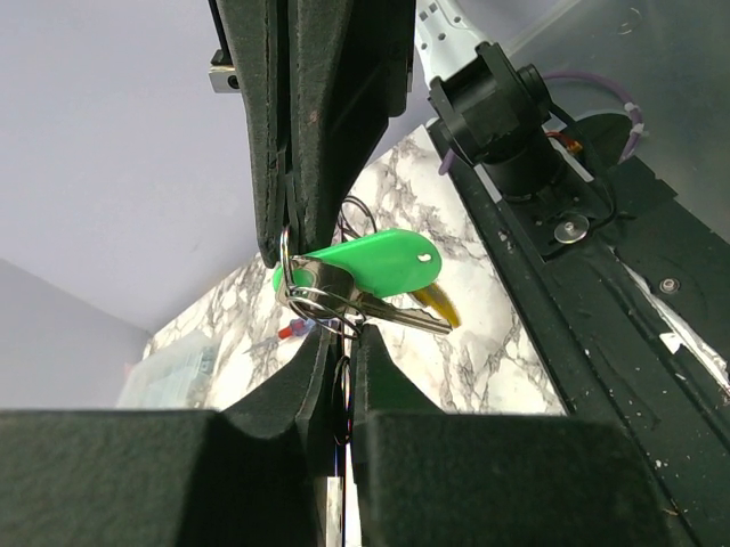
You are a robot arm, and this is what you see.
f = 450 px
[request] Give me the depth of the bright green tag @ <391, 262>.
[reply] 12.0 cm.
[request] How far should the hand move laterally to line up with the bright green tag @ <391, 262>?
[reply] 1.3 cm to the right.
